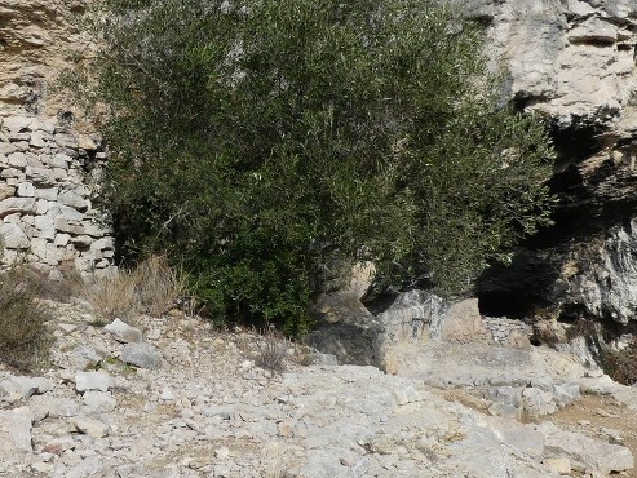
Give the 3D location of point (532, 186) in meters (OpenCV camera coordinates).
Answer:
(2.88, -0.74, 10.83)

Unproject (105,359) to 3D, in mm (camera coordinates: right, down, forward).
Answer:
(-1879, 1063, 6479)

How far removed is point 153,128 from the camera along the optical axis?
9211 mm

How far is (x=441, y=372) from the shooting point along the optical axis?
12.6m

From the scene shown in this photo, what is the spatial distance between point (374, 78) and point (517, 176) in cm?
286

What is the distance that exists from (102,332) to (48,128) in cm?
348

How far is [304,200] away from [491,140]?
3.18 meters

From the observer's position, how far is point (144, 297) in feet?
27.1

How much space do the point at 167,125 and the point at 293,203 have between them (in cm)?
207

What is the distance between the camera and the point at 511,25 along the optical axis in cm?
1359

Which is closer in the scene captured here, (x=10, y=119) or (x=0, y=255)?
(x=0, y=255)

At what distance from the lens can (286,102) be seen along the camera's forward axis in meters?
8.99

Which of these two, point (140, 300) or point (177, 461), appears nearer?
point (177, 461)

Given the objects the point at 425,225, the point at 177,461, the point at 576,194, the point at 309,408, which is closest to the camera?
the point at 177,461

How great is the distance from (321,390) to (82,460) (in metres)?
2.63

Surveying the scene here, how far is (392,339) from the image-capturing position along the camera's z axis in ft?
43.0

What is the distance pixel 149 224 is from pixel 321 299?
244cm

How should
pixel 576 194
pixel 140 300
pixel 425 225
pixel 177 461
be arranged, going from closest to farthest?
pixel 177 461
pixel 140 300
pixel 425 225
pixel 576 194

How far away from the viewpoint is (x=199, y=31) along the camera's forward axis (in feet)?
30.6

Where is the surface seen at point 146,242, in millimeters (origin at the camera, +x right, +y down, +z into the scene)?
(-2189, 43, 9346)

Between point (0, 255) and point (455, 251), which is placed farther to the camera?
point (455, 251)

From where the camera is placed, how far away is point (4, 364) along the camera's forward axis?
5.82 metres

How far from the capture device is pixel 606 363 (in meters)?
16.9
